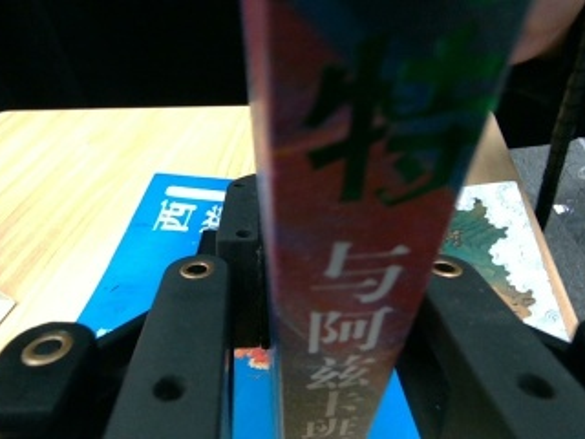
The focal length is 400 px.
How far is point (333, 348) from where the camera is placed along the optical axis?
7.0 centimetres

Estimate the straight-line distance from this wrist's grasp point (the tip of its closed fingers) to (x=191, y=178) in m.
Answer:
0.184

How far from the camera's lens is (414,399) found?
0.079 meters

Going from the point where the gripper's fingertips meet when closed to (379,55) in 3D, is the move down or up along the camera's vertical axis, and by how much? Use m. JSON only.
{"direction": "up", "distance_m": 0.017}

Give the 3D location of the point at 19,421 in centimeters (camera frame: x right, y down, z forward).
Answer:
(-3.4, 2.5, 4.7)

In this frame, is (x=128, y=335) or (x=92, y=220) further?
(x=92, y=220)

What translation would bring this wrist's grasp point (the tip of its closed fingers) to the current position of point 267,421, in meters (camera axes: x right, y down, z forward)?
(-0.015, 0.083, 0.054)

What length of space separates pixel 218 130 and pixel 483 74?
39.3 cm

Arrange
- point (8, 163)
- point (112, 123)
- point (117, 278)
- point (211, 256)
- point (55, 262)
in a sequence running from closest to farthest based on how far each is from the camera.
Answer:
point (211, 256)
point (117, 278)
point (55, 262)
point (8, 163)
point (112, 123)

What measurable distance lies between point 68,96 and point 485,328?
1.485 m

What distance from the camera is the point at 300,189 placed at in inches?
1.79

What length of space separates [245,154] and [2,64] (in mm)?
1311

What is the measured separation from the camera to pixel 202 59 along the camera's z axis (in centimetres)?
107.8

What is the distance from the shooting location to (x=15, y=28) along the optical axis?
3.725ft

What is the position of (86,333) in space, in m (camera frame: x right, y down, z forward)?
(-0.033, 0.018, 0.061)

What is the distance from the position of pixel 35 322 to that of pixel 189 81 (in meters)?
1.007

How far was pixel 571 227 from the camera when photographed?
1.164 metres

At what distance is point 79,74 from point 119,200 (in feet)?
3.586

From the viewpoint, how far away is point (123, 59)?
113.4 centimetres

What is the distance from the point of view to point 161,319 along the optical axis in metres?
0.063

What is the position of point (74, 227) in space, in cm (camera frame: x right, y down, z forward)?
(-17.9, 0.7, 31.6)

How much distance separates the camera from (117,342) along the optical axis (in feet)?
0.231

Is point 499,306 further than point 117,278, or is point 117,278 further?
point 117,278

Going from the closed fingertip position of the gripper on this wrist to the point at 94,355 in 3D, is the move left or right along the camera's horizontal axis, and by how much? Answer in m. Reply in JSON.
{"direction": "left", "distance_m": 0.036}

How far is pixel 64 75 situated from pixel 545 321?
1.409 metres

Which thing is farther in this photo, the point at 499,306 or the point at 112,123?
the point at 112,123

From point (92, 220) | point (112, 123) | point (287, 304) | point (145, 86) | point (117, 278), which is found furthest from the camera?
point (145, 86)
